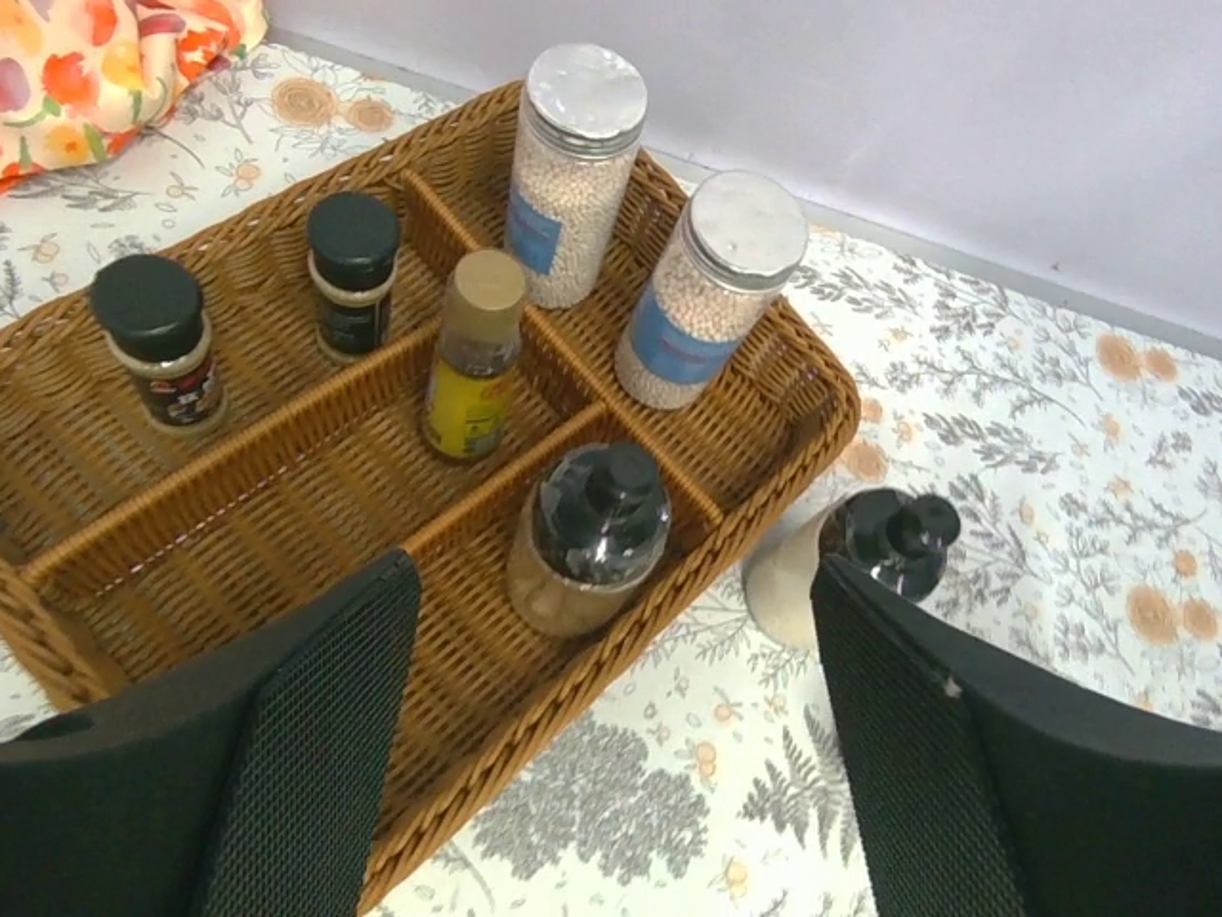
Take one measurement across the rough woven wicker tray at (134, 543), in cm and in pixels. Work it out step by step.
Real size ≈ 29.5 cm
Edges: (182, 243), (596, 695)
Size in pixels = √((596 − 182)² + (695 − 243)²) = 613 px
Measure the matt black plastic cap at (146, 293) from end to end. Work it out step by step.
Real size ≈ 4.3 cm
Edges: (146, 255), (146, 360)
Size in pixels = 360 − 255 = 105 px
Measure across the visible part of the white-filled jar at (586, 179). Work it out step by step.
Real size ≈ 5.6 cm
Edges: (514, 163), (626, 189)
Size in pixels = √((626 − 514)² + (189 − 163)²) = 115 px
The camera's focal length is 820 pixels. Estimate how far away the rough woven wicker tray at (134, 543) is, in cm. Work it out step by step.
Depth = focal length × real size / size in pixels = 820 × 29.5 / 613 = 39.5 cm
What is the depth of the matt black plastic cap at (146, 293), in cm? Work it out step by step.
Depth = focal length × real size / size in pixels = 820 × 4.3 / 105 = 33.6 cm
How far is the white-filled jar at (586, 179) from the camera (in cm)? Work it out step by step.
Depth = focal length × real size / size in pixels = 820 × 5.6 / 115 = 39.9 cm
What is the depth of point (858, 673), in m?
0.12
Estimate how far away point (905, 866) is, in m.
0.10
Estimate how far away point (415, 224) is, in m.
0.47
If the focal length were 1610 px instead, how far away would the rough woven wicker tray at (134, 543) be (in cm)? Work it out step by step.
Depth = focal length × real size / size in pixels = 1610 × 29.5 / 613 = 77.5 cm
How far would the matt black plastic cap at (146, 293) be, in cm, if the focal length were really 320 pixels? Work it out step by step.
Depth = focal length × real size / size in pixels = 320 × 4.3 / 105 = 13.1 cm
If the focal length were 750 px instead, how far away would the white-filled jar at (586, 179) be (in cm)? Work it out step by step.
Depth = focal length × real size / size in pixels = 750 × 5.6 / 115 = 36.5 cm
